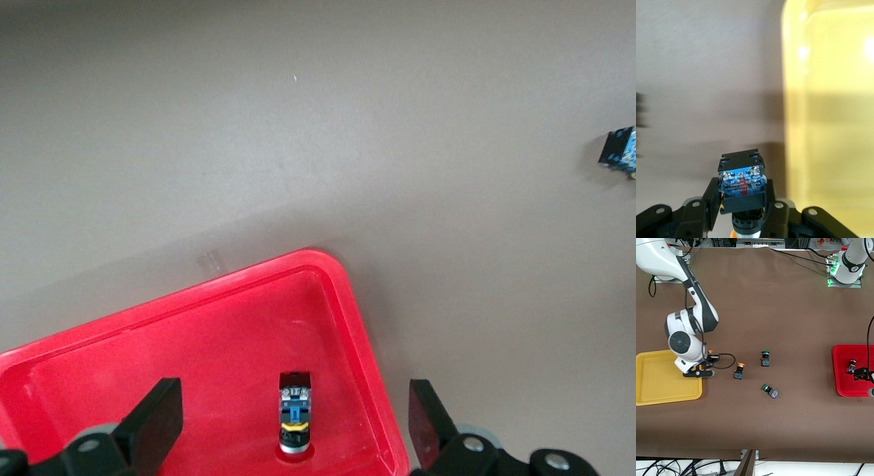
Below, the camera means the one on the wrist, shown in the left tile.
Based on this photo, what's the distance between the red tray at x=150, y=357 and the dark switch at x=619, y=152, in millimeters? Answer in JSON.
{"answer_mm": 483}
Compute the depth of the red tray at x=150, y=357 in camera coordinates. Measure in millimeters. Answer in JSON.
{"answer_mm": 362}
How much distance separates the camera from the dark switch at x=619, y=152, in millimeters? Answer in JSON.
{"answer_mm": 360}
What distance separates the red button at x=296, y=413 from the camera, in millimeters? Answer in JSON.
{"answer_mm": 347}
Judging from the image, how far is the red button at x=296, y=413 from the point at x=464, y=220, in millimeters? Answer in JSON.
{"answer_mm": 241}
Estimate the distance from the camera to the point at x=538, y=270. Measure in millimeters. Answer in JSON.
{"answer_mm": 388}
